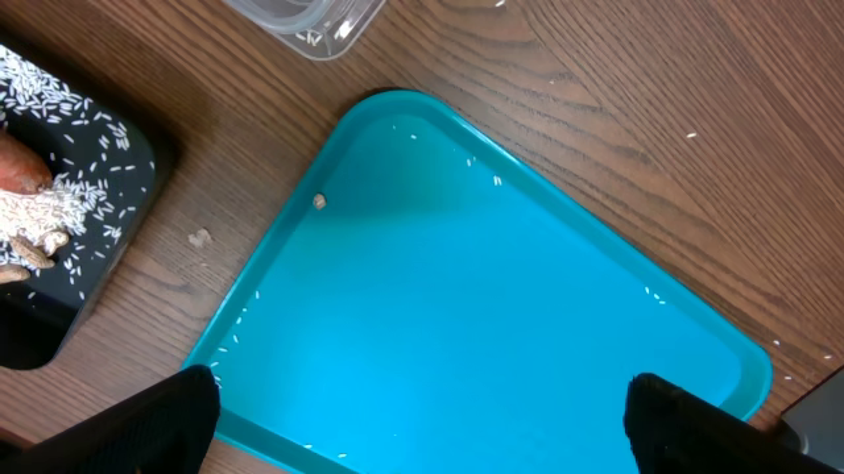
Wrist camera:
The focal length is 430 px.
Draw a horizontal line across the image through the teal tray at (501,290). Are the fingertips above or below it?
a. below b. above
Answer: a
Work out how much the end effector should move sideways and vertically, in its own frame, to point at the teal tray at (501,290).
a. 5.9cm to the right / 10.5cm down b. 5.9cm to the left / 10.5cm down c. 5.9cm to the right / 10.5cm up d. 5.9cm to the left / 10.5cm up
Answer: a
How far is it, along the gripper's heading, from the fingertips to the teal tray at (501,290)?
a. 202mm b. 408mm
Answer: a
